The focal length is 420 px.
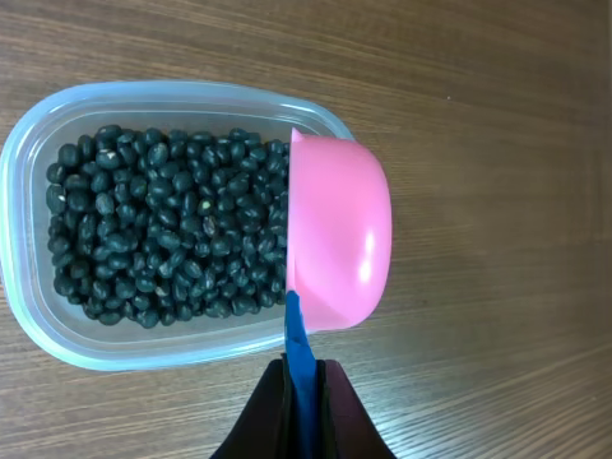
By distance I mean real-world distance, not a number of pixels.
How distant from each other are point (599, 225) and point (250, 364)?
16.34 inches

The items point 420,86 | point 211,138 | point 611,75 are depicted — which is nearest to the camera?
point 211,138

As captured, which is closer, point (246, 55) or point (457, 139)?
point (246, 55)

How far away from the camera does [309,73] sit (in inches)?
11.35

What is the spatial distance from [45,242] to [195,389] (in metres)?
0.130

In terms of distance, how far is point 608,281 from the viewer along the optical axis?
18.14 inches

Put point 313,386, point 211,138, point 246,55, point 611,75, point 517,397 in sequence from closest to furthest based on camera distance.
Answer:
point 313,386
point 211,138
point 246,55
point 517,397
point 611,75

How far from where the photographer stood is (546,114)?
0.411 metres

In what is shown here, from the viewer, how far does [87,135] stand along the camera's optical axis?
0.595ft

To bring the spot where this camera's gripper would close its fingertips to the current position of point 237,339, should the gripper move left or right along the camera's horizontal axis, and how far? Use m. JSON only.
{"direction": "left", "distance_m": 0.031}

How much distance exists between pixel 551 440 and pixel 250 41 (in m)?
0.460

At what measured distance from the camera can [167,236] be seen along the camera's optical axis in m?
0.188

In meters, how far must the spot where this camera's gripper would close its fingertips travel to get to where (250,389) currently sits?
0.188

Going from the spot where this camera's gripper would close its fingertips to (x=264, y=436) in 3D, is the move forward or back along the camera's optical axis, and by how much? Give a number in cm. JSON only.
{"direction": "back", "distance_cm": 3.4}

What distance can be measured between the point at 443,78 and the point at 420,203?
11.0cm

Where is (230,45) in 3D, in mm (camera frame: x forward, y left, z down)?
(262, 48, -117)

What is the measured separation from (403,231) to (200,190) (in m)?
0.181

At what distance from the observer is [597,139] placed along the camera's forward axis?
451mm

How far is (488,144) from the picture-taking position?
372 mm

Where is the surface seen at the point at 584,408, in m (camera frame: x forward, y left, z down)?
(0.438, -0.297, 0.191)

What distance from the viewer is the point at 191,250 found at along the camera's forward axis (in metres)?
0.196

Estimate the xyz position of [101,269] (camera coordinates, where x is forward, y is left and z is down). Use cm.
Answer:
(18.5, 9.2, 1.8)

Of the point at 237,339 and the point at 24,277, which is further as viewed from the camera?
the point at 237,339

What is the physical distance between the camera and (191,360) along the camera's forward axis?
0.589ft

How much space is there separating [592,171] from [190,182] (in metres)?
0.445

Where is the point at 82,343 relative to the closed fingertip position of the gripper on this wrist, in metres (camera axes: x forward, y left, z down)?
(0.069, 0.089, 0.011)

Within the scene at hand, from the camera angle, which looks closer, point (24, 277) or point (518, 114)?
point (24, 277)
